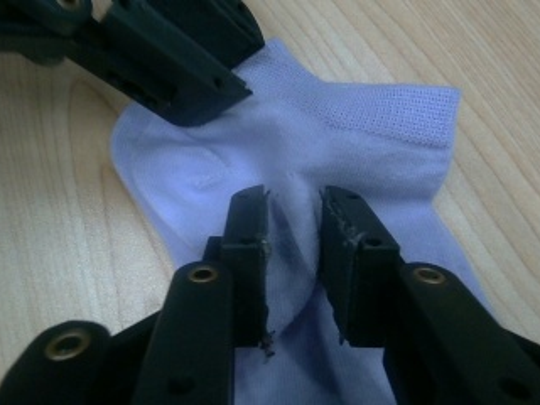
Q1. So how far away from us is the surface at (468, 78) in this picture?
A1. 13.7 cm.

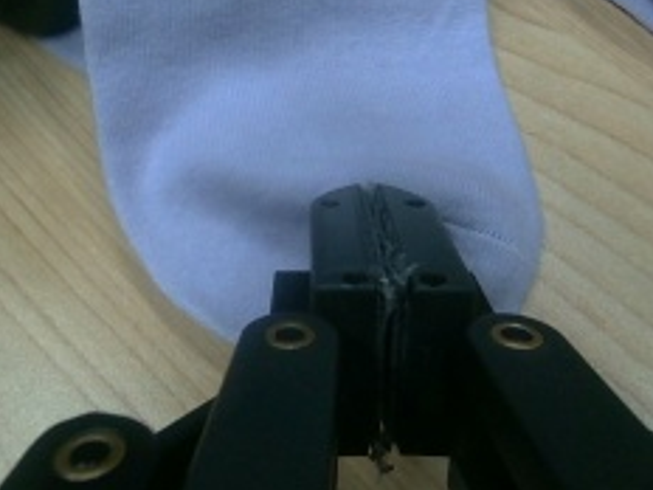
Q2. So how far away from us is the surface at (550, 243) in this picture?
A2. 11.2 cm.

